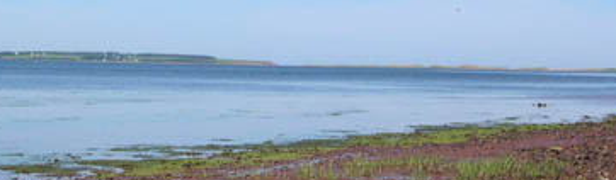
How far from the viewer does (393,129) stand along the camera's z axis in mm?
36577

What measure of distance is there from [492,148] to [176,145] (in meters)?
9.78

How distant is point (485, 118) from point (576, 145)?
19.5 metres

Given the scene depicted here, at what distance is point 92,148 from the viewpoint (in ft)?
91.1

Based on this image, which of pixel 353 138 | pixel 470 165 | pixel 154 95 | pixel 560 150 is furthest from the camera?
pixel 154 95

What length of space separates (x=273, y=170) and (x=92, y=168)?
4393 millimetres

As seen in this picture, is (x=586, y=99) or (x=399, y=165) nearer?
(x=399, y=165)

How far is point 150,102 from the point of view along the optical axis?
58027 millimetres

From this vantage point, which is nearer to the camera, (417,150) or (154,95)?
(417,150)

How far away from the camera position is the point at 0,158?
955 inches

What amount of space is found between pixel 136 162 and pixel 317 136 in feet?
32.8

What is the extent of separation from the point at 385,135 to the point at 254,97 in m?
37.4

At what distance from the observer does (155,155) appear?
25770 millimetres

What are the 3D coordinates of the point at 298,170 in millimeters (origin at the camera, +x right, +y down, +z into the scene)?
(-196, 1722, 20226)

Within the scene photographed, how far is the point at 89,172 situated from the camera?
70.1 feet

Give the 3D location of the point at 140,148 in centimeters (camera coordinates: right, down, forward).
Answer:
(-487, 171, 2790)

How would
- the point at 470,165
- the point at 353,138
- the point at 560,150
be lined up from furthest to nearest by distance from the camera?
the point at 353,138 > the point at 560,150 > the point at 470,165

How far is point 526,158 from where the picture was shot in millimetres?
21370

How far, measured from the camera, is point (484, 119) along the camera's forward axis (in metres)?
43.4

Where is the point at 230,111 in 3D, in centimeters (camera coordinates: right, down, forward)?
(-404, 112, 4998)

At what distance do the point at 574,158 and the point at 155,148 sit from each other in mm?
12552

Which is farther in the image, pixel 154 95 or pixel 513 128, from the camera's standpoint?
pixel 154 95

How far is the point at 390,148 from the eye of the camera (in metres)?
26.7
